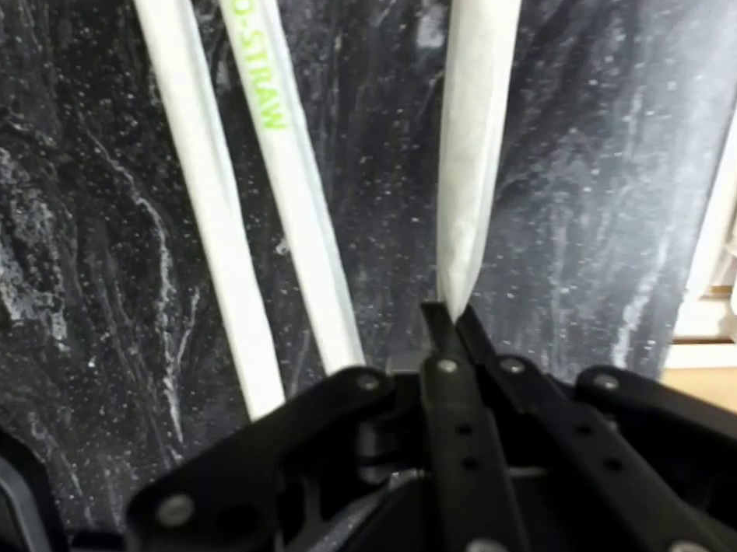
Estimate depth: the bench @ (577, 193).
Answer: Close to 21 cm.
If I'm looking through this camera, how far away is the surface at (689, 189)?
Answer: It's about 21 cm away.
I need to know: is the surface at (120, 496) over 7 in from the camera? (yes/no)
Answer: yes
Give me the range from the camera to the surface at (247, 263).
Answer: Close to 23 cm.
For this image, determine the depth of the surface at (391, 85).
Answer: 20 cm, roughly.
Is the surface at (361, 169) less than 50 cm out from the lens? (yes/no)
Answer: yes
